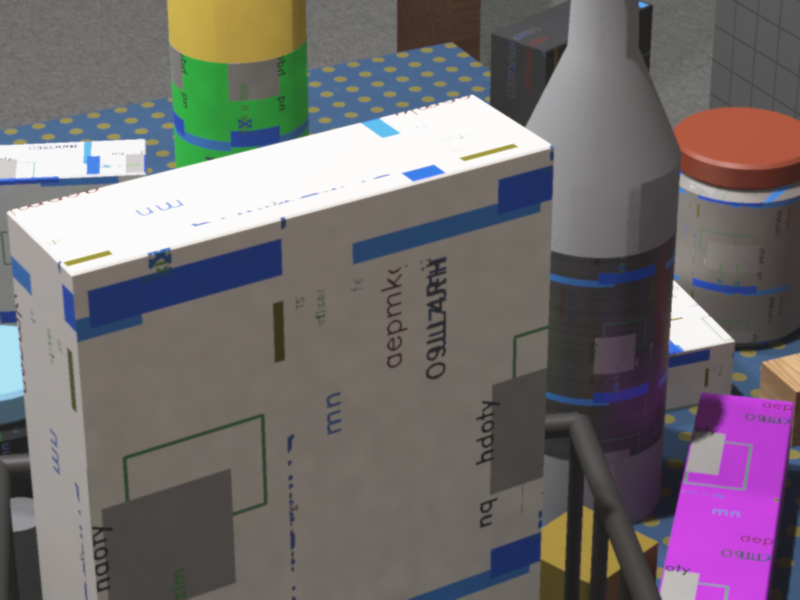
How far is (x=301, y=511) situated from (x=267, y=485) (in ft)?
0.07

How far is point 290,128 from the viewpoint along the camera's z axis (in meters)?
1.29

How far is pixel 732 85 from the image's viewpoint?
178.4 centimetres

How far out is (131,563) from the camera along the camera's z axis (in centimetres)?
80.7

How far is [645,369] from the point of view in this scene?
1.09 metres

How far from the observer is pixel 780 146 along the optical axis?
4.100 feet

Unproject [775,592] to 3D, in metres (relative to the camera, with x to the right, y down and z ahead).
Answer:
(0.175, 0.136, 1.083)

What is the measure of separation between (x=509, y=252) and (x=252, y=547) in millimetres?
141

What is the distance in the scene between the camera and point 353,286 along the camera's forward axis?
80.7 cm

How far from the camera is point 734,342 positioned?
3.995 ft

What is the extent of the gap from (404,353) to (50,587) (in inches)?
6.15

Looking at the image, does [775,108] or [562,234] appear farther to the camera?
[775,108]

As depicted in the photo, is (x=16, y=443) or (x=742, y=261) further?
(x=742, y=261)

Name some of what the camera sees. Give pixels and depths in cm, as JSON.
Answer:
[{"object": "jar", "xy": [741, 220], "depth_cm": 124.0}]

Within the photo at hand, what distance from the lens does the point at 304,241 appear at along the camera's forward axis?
0.79m

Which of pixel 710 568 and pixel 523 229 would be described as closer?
pixel 523 229

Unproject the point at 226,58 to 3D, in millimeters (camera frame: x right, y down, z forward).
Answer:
(-94, -130, 1252)

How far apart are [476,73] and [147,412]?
87.1 cm
